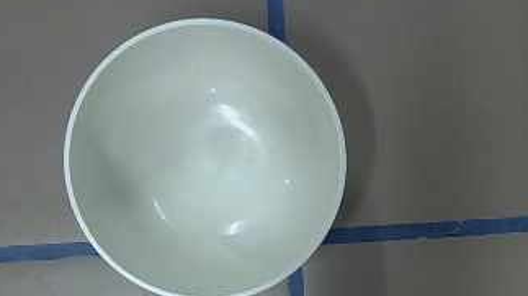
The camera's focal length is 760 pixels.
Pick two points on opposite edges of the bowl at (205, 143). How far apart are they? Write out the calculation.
Actual size ~ 15.0 cm
Opposite edges: (64, 160), (345, 160)
Size in pixels = 345 - 64 = 281 px
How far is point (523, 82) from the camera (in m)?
0.469
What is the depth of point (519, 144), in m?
0.471
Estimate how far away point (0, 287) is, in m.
0.475
